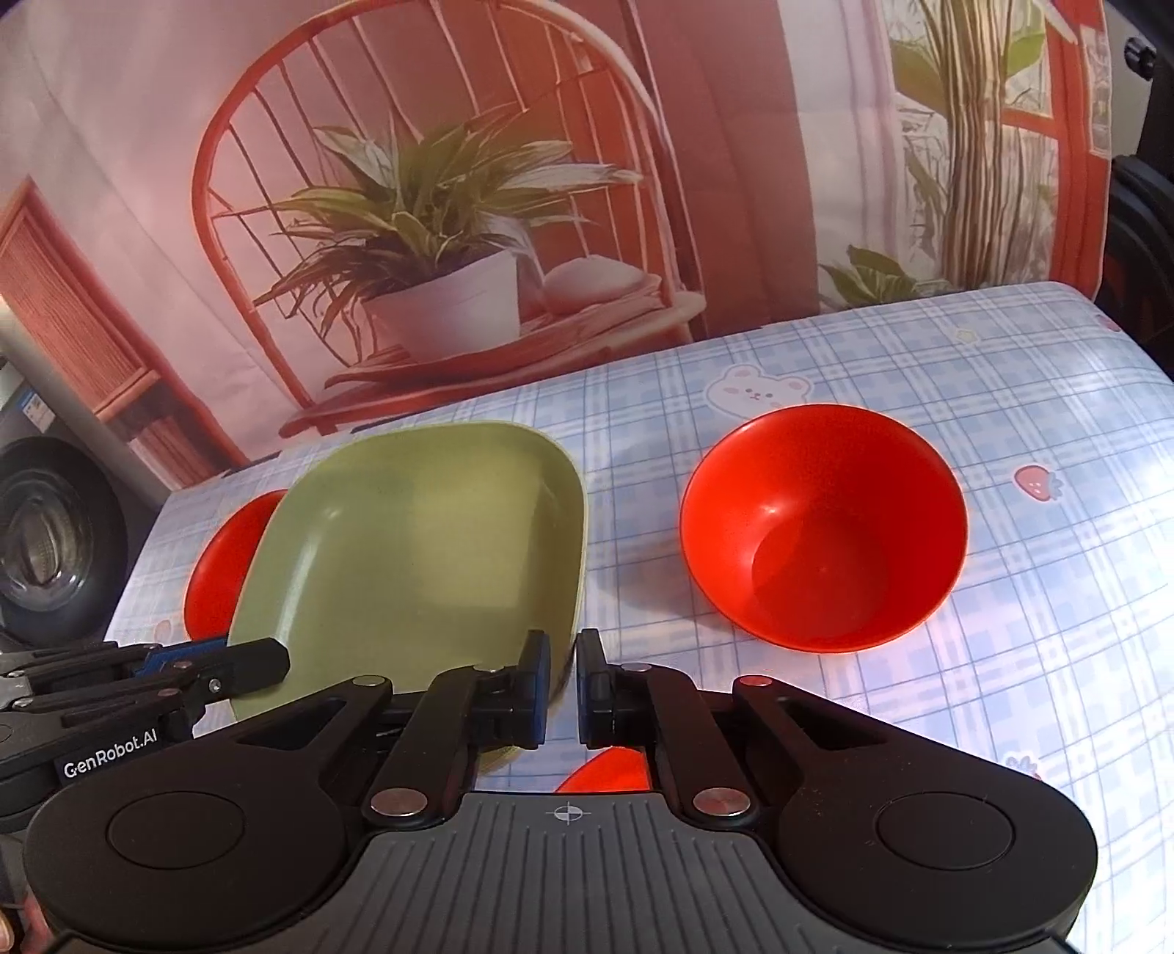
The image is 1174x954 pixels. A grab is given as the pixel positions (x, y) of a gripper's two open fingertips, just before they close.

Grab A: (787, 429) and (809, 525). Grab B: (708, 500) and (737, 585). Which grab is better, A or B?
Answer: A

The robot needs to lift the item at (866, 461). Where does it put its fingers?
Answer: [[781, 617], [790, 722]]

